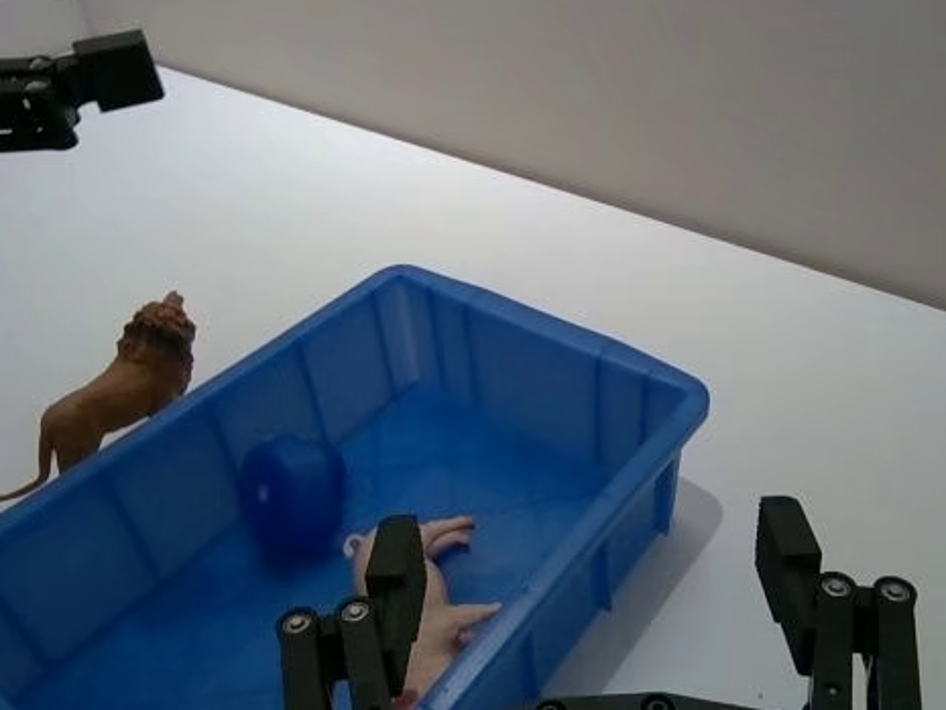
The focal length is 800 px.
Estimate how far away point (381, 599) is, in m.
0.15
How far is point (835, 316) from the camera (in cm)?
47.7
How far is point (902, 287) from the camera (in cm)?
49.8
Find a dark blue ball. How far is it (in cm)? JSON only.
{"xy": [291, 475], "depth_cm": 33.0}
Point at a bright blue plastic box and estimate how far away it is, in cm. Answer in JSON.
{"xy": [102, 658], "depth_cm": 30.7}
